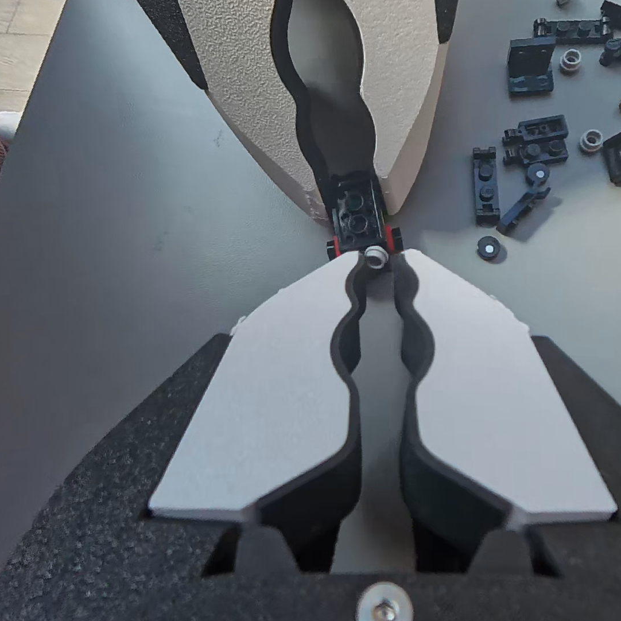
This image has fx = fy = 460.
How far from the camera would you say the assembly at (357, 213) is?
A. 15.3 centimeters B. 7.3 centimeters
A.
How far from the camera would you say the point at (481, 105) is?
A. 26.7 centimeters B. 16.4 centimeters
B.
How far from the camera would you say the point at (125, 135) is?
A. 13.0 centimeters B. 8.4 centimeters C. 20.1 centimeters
C.
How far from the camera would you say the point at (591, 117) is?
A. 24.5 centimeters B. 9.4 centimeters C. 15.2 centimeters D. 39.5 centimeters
C.
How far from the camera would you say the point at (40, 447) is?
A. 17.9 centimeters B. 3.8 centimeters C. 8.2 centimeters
A.
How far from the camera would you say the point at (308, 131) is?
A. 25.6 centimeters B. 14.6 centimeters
B.
